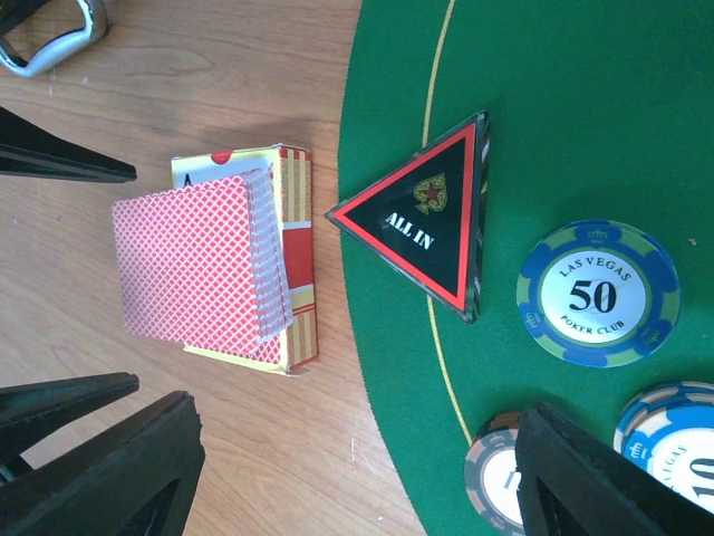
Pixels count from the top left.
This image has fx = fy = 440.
> Is the distance from the camera to point (433, 402) smaller than the distance from the camera to point (337, 518)?
a. No
b. Yes
b.
> Depth of point (407, 39) from the viewer?
a. 15 centimeters
b. 27 centimeters
a.
> Say how far point (288, 384) is from point (681, 240).
a. 8 centimeters
b. 32 centimeters
c. 16 centimeters
d. 4 centimeters
c.
> Which is nearest the camera out of point (532, 37) and point (319, 135)?
a. point (532, 37)
b. point (319, 135)
a.
> Depth of point (681, 240) from the viewer?
a. 12 centimeters
b. 18 centimeters
a.
> depth from camera for point (288, 384)
a. 11 centimeters
b. 20 centimeters
b.
> Estimate the distance that separates point (319, 135) and point (532, 37).
a. 5 centimeters
b. 3 centimeters
c. 2 centimeters
d. 9 centimeters
d.
